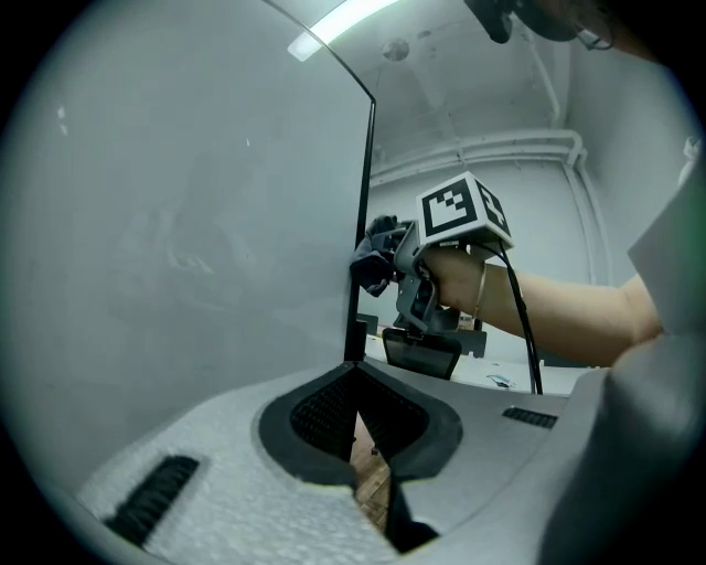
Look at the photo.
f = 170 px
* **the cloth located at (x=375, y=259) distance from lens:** 23.1 centimeters
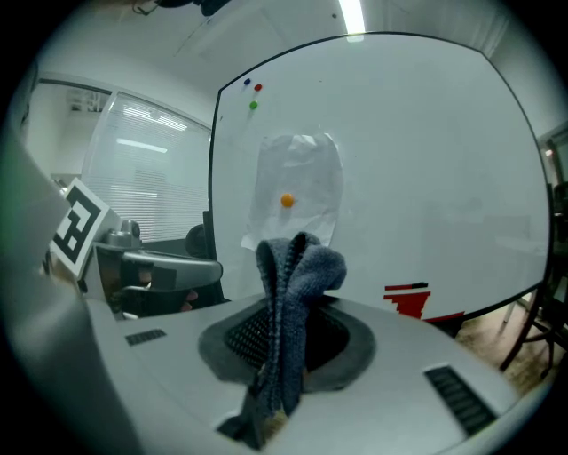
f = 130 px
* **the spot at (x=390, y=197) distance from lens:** 21.2 centimeters
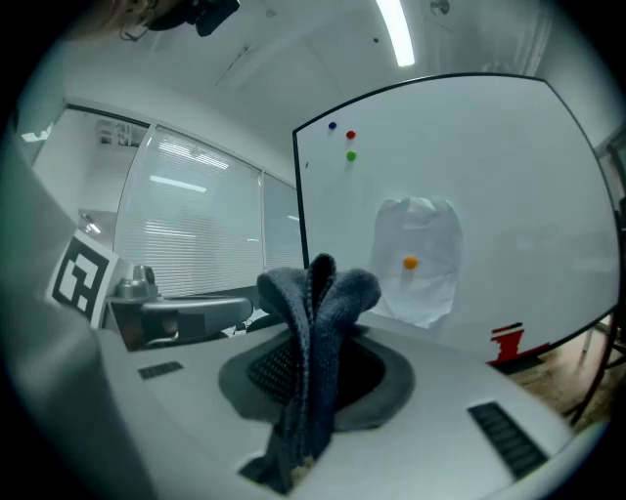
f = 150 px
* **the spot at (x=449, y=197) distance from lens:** 26.5 centimeters
